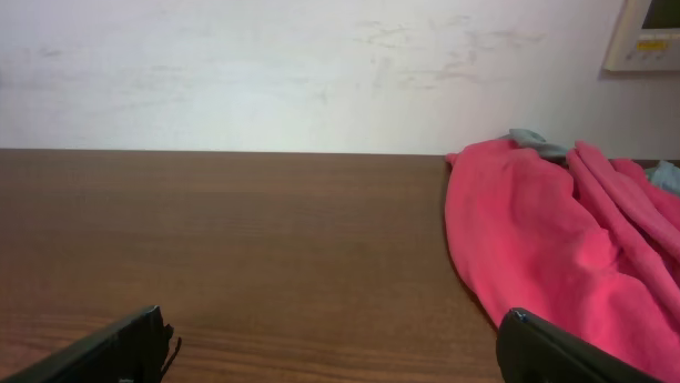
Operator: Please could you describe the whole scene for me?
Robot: A brown wood-grain surface meets a scuffed white wall, with a white device with a dark screen partly visible at the upper right. A crumpled pink cloth lies on the right, with bits of grey-blue fabric showing behind it. Two black gripper fingers reach in from the bottom corners.
Operator: Measure the straight-line distance from the small wall panel seen at [651, 27] to the point at [515, 79].
Robot: 17.3 cm.
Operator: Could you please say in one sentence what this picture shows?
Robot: A bright pink cloth lies on a brown wooden surface against a white wall, with two dark gripper fingers at the bottom of the view.
Operator: Pick the farther one: the small wall panel seen at [651, 27] or the point at [28, 78].
Robot: The point at [28, 78].
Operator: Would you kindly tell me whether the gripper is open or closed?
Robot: Open
Operator: Tell me the distance from the camera to the point at [672, 170].
Robot: 40.9 cm.
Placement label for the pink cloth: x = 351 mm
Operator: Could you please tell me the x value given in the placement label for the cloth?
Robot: The label gives an x value of 351 mm.
